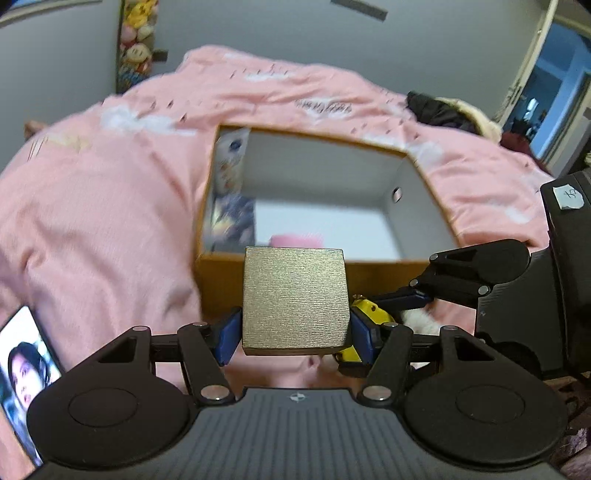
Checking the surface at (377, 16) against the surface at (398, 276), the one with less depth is the surface at (398, 276).
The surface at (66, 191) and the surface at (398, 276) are 33 cm apart.
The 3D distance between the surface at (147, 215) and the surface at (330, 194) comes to 32 cm.
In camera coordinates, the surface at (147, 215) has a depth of 21 cm.
